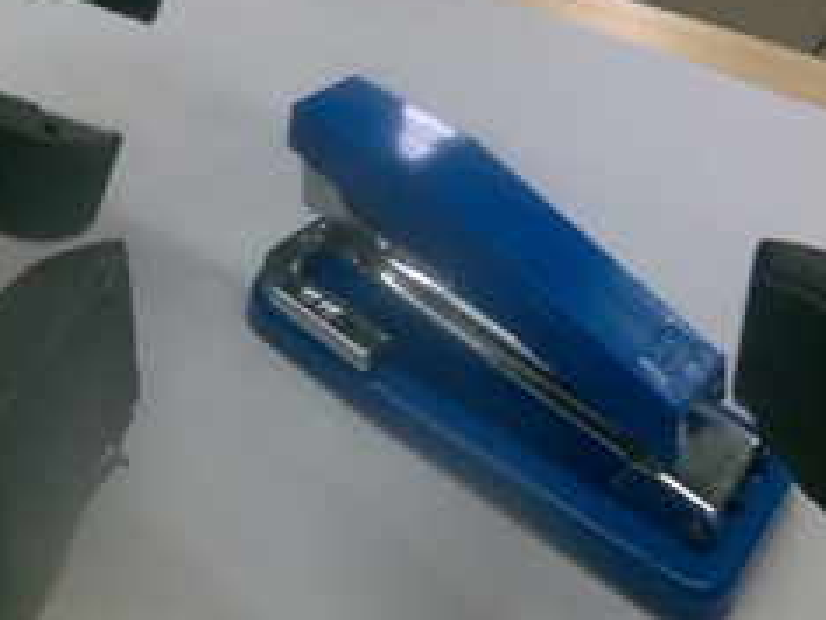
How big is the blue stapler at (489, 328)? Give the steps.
True span: about 12.6 cm
Opposite edges: (308, 196), (766, 530)
Span in the image = sqrt((766 - 308)^2 + (530 - 196)^2) = 567 px
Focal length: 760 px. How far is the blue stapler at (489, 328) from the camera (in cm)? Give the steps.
Distance = focal length * true span / span in the image = 760 * 12.6 / 567 = 16.9 cm
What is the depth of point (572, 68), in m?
0.327
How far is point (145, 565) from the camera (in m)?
0.154
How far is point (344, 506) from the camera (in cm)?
16.5
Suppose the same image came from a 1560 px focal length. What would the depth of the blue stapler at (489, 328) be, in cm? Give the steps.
Distance = focal length * true span / span in the image = 1560 * 12.6 / 567 = 34.7 cm
